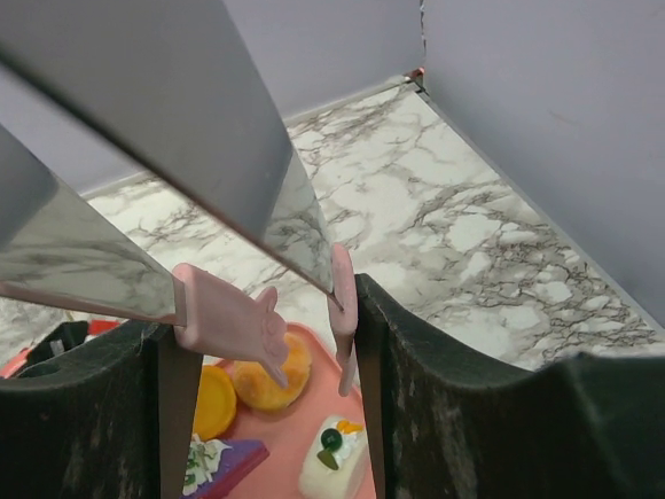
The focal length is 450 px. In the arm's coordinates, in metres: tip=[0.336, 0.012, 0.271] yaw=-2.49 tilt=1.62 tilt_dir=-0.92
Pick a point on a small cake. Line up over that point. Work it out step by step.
Small cake: pixel (335, 465)
Where the gripper would land: (352, 462)
Error right in the picture ≈ -0.011 m
Error up in the picture ≈ -0.002 m
Picture right, in the arm's axes = (cos(yaw), sin(yaw)) = (cos(-2.49), sin(-2.49)) = (-0.795, -0.606)
Picture up, in the arm's axes = (-sin(yaw), cos(yaw)) = (0.606, -0.795)
Move = error right * picture right + error up * picture up = -0.011 * (-0.795, -0.606) + (-0.002) * (0.606, -0.795) = (0.008, 0.008) m
Target = tip + move = (0.336, 0.012) + (0.008, 0.008) = (0.344, 0.020) m
Distance to move = sqrt(0.008^2 + 0.008^2) = 0.011 m
Lined up to begin with (within 0.02 m)? 0.011 < 0.02, so yes
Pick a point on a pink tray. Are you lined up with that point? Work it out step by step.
Pink tray: pixel (287, 433)
Where the gripper would land: (352, 462)
Error right in the picture ≈ -0.055 m
Error up in the picture ≈ 0.037 m
Picture right, in the arm's axes = (cos(yaw), sin(yaw)) = (cos(-2.49), sin(-2.49)) = (-0.795, -0.606)
Picture up, in the arm's axes = (-sin(yaw), cos(yaw)) = (0.606, -0.795)
Move = error right * picture right + error up * picture up = -0.055 * (-0.795, -0.606) + 0.037 * (0.606, -0.795) = (0.066, 0.004) m
Target = tip + move = (0.336, 0.012) + (0.066, 0.004) = (0.402, 0.016) m
Distance to move = sqrt(0.066^2 + 0.004^2) = 0.066 m
Lined up (within 0.02 m)? 0.066 >= 0.02, so no
